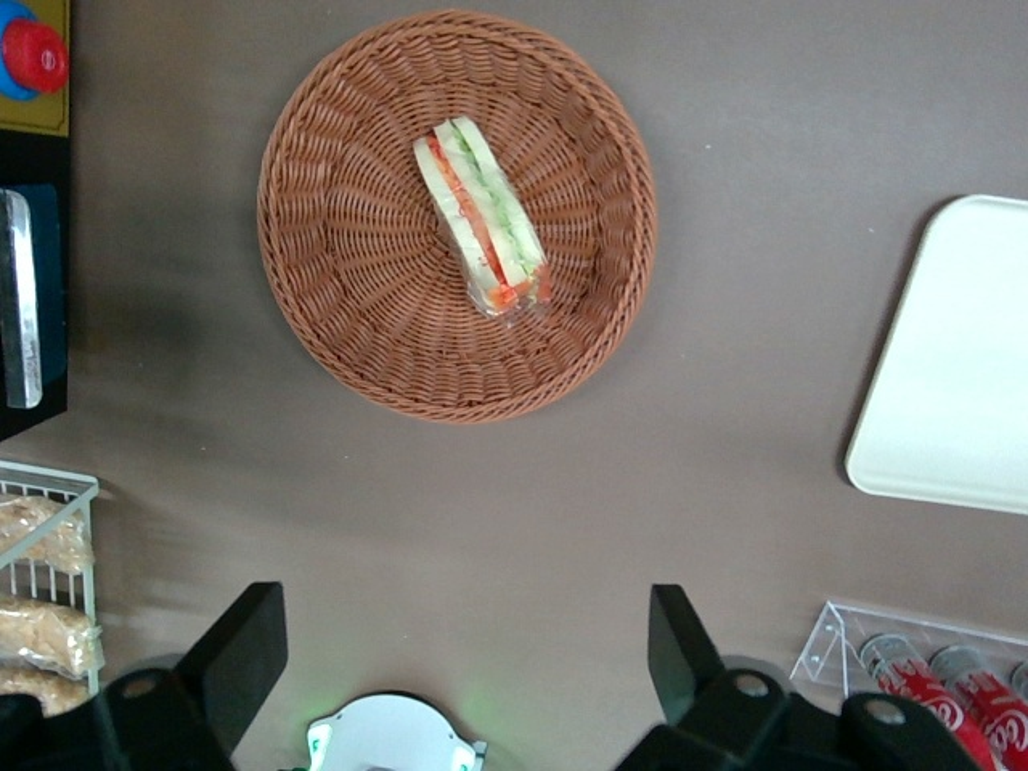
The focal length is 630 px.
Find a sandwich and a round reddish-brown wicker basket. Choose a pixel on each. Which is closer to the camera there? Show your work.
Sandwich: pixel (482, 216), depth ≈ 41.0 cm
Round reddish-brown wicker basket: pixel (346, 330), depth ≈ 51.1 cm
Comparison: 41.0 < 51.1
Closer: sandwich
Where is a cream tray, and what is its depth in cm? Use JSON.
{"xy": [964, 370], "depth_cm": 53.7}
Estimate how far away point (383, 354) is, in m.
0.522
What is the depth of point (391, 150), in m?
0.476
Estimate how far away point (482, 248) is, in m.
0.401
